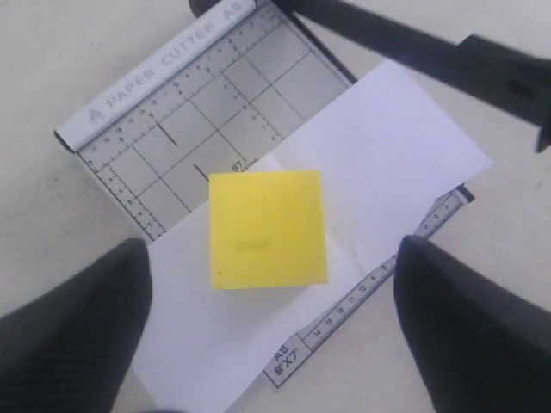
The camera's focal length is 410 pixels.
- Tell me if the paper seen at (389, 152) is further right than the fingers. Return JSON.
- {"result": true}
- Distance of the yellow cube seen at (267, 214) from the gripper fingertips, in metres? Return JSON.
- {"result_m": 0.100}
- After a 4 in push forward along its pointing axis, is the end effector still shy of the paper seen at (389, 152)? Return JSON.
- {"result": true}
